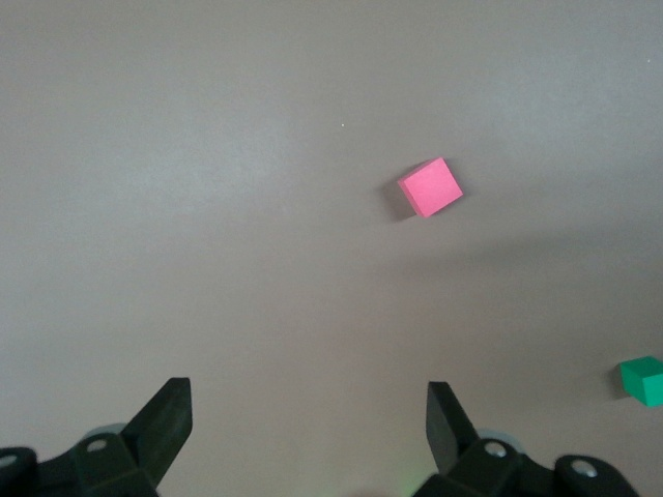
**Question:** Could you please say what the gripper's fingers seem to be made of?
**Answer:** They seem to be made of black plastic or metal, with metallic screws or bolts.

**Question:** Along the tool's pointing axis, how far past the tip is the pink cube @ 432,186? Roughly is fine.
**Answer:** 38 centimeters

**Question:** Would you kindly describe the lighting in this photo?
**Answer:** Soft and somewhat dim, with gentle shadows

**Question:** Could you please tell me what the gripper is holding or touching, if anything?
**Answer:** The gripper does not appear to be holding anything, as the space between its fingers is empty.

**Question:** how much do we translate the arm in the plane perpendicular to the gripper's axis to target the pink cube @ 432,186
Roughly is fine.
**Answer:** Right: 14 centimeters, up: 12 centimeters

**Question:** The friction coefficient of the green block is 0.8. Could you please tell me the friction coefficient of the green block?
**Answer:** 0.8

